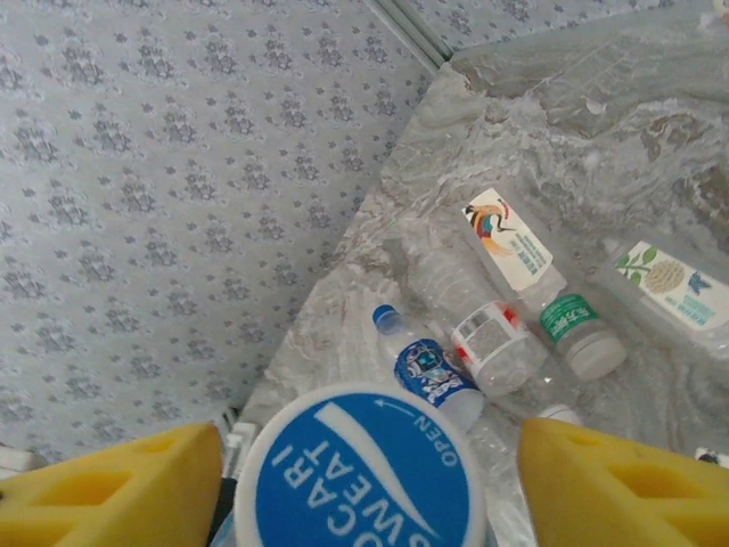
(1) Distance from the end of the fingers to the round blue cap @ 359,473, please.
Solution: 0.9 centimeters
